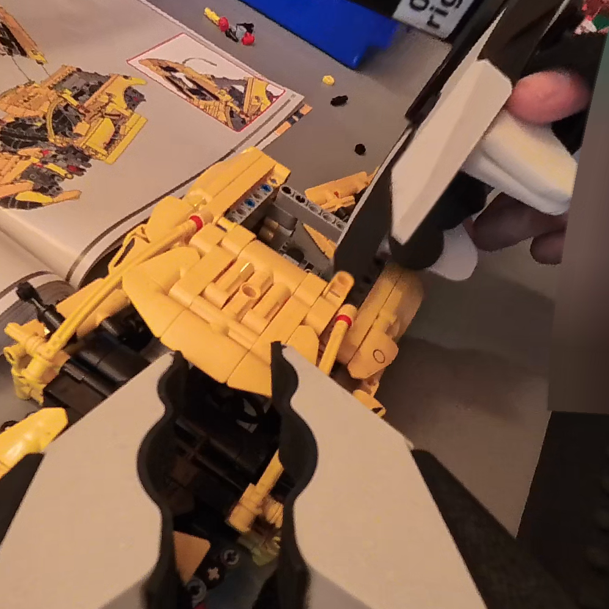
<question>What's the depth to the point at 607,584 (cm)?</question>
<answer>20.6 cm</answer>
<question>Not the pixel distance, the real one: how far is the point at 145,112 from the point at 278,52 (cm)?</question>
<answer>17.0 cm</answer>
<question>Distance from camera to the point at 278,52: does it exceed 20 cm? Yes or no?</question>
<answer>yes</answer>
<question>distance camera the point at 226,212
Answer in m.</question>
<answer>0.224 m</answer>
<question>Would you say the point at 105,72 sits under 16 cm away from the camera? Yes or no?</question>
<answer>no</answer>
